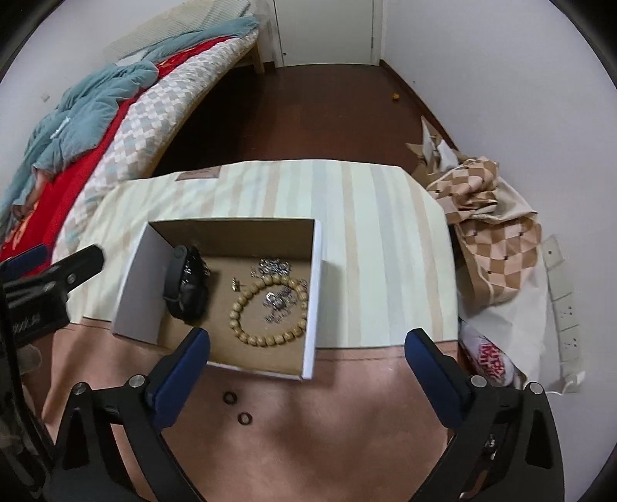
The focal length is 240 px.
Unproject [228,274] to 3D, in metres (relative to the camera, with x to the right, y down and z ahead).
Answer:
(-0.084, 0.013, 0.245)

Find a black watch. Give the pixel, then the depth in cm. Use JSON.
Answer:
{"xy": [184, 288], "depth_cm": 19.9}

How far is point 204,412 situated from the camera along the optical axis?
0.184 metres

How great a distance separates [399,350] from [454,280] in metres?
0.100

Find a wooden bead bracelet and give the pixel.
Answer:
[247, 309]

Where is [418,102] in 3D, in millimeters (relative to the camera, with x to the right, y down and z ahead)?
(686, -985, 1103)

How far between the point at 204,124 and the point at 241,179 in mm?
1260

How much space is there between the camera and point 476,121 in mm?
644

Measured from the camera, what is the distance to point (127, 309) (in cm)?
17.3

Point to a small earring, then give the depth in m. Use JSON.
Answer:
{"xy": [235, 285], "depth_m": 0.239}

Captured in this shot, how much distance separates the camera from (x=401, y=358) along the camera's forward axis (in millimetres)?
197

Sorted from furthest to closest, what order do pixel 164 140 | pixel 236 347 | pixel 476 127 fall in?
pixel 476 127, pixel 164 140, pixel 236 347

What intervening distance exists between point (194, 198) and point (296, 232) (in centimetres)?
18.4

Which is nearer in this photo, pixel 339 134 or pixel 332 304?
pixel 332 304

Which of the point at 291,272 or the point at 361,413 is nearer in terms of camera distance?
the point at 361,413

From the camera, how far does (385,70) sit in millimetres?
1468

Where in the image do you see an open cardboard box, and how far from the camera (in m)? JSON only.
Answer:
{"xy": [312, 294], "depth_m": 0.157}

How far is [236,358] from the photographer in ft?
0.679

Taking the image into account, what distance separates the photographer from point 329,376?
196mm

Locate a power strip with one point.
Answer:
[563, 309]

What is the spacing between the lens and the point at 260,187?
29.5 centimetres

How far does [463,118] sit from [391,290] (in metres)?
1.029
